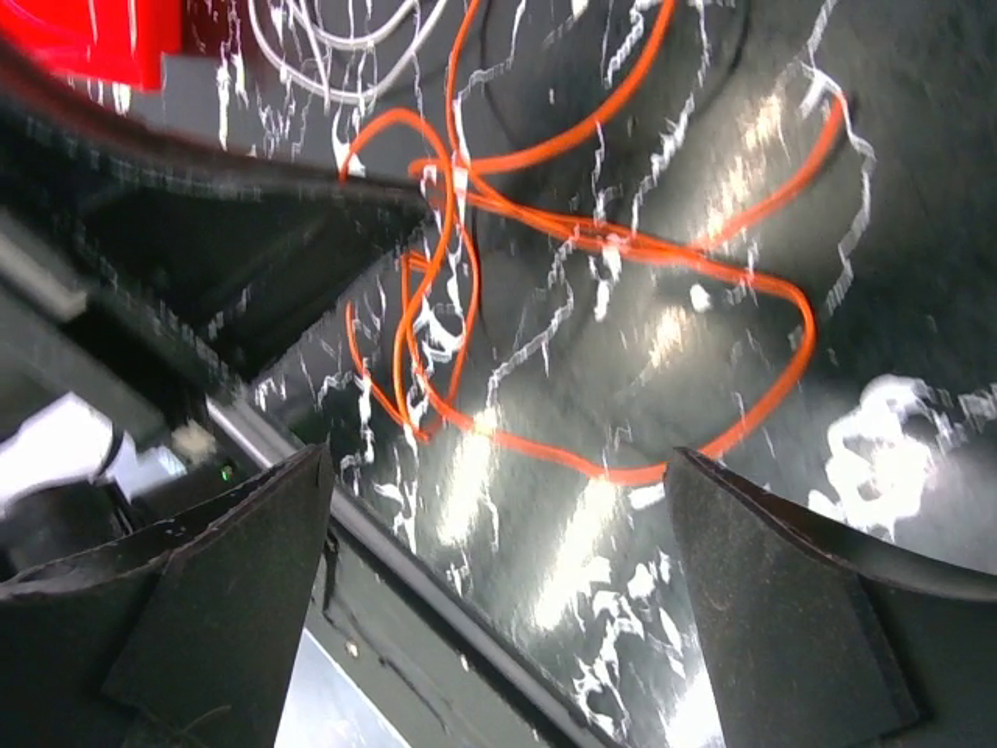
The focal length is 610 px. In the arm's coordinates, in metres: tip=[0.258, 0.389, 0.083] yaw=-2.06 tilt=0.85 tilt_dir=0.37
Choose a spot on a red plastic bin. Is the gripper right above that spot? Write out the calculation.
Red plastic bin: pixel (102, 39)
Where the gripper would land: (639, 381)
Offset right in the image ≈ -0.246 m
Offset up in the image ≈ 0.121 m
Image right, in the arm's axes = (cos(yaw), sin(yaw)) = (cos(-2.06), sin(-2.06)) = (-0.470, -0.883)
Image up, in the arm's axes = (-sin(yaw), cos(yaw)) = (0.883, -0.470)
Move = offset right · image right + offset up · image up = -0.246 · (-0.470, -0.883) + 0.121 · (0.883, -0.470) = (0.222, 0.160) m
Goal = tip + move = (0.258, 0.389) + (0.222, 0.160) = (0.480, 0.549) m
Distance to move = √(0.222² + 0.160²) = 0.274 m
Lined up (within 0.02 m)? 0.274 ≥ 0.02, so no
